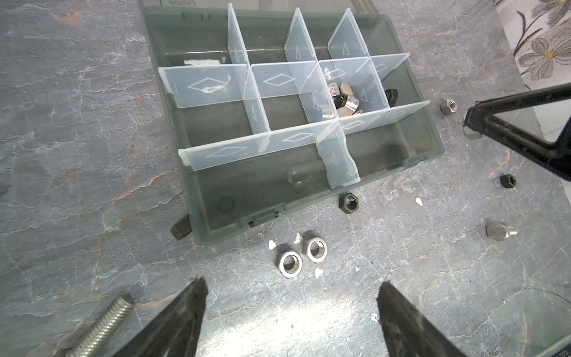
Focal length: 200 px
Quick one: the silver screw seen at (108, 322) relative to the gripper fingertips, in m, axes x right, y down, z forward?

(-0.134, 0.050, 0.052)

